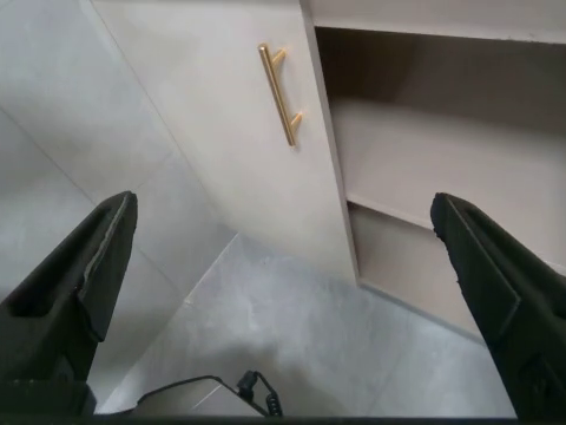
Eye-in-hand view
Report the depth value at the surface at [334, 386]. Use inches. Around 34.3 in.
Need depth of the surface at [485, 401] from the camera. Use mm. Around 786 mm.
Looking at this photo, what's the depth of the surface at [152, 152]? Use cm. Around 82.3 cm.
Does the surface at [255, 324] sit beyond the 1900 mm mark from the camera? No.
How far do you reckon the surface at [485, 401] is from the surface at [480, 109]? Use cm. Around 56.9 cm.
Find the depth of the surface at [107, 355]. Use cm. Around 92.9 cm.
